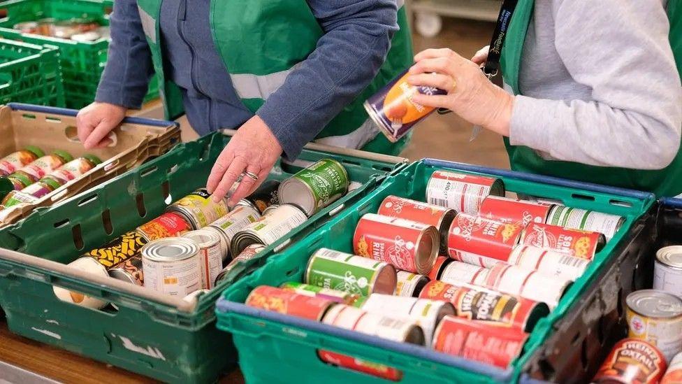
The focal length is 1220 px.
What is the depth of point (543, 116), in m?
1.550
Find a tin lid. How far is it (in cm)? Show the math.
Position in the image: (170, 249)
Endpoints: (142, 251), (198, 247)
Size in the image = √((198 - 142)² + (251 - 247)²) = 56 px
Actual size ≈ 7.2 cm
Depth = focal length × actual size / size in the image = 1220 × 7.2 / 56 = 156.9 cm
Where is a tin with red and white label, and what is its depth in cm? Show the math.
Position in the image: (375, 324)
Endpoints: (326, 313), (423, 336)
Size in the image = √((423 - 326)² + (336 - 313)²) = 100 px
Actual size ≈ 10.9 cm
Depth = focal length × actual size / size in the image = 1220 × 10.9 / 100 = 133.0 cm
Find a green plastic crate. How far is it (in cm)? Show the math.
Position in the image: (415, 362)
Endpoints: (237, 345), (653, 201)
Size in the image = √((653 - 237)² + (345 - 201)²) = 440 px
Actual size ≈ 49.8 cm
Depth = focal length × actual size / size in the image = 1220 × 49.8 / 440 = 138.1 cm
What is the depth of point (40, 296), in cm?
155.5
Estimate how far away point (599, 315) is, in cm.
140.8
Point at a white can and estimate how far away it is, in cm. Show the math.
Position in the image: (172, 266)
Endpoints: (147, 243), (197, 289)
Size in the image = √((197 - 147)² + (289 - 243)²) = 68 px
Actual size ≈ 8.4 cm
Depth = focal length × actual size / size in the image = 1220 × 8.4 / 68 = 150.7 cm
